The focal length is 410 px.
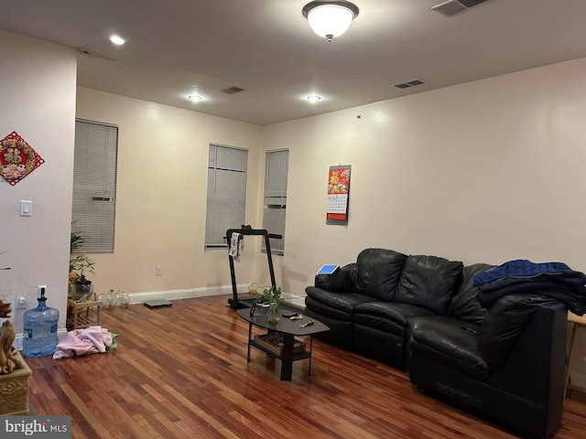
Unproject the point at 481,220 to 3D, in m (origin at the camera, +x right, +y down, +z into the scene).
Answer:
(1.81, 0.01, 3.91)

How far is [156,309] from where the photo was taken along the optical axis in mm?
5086

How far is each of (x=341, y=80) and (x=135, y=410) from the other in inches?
134

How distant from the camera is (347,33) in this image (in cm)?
303

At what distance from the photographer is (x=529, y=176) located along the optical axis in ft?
11.8

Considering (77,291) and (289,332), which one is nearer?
(289,332)

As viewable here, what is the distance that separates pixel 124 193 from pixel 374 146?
3.22 meters

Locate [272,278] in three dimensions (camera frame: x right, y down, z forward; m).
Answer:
(-0.28, 0.80, 5.53)

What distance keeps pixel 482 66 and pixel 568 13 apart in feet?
3.24

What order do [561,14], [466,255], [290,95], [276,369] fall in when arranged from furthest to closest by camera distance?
[290,95] > [466,255] > [276,369] > [561,14]

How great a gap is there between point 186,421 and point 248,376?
783 mm

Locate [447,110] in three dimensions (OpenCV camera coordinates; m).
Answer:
(1.60, -1.13, 4.20)

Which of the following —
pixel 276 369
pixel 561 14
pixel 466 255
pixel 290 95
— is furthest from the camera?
pixel 290 95

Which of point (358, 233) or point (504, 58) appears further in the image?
point (358, 233)

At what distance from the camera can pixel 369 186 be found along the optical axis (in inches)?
195

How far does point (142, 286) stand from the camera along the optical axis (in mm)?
5410

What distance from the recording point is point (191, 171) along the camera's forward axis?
19.1ft

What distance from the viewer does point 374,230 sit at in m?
4.87

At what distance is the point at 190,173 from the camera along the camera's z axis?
5820 mm

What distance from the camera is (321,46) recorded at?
10.8 feet

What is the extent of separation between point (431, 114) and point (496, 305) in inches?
95.6

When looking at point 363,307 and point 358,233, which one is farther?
point 358,233

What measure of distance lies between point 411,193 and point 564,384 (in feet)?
7.56
